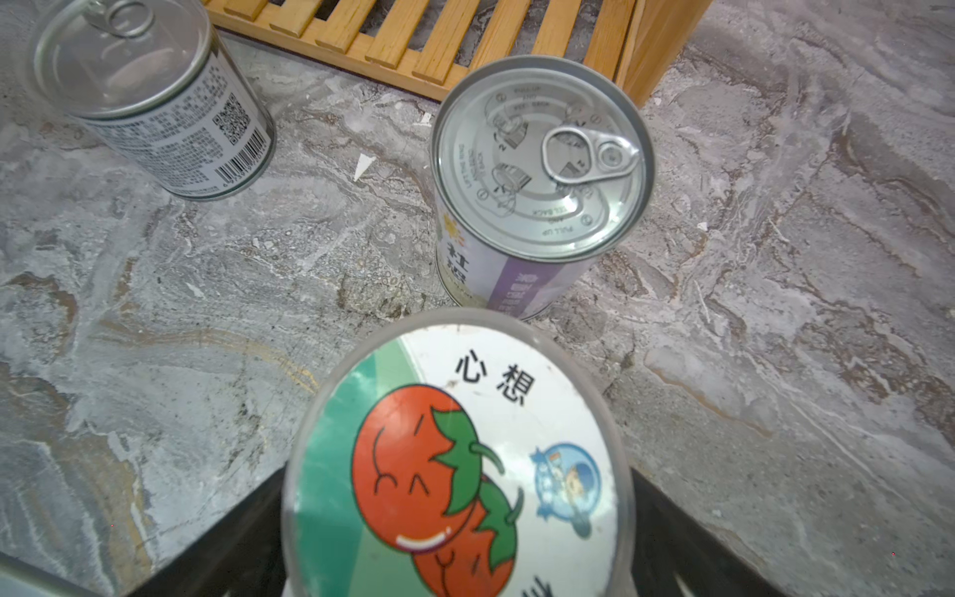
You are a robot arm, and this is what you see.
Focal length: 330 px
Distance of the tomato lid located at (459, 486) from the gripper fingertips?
Approx. 1.7 cm.

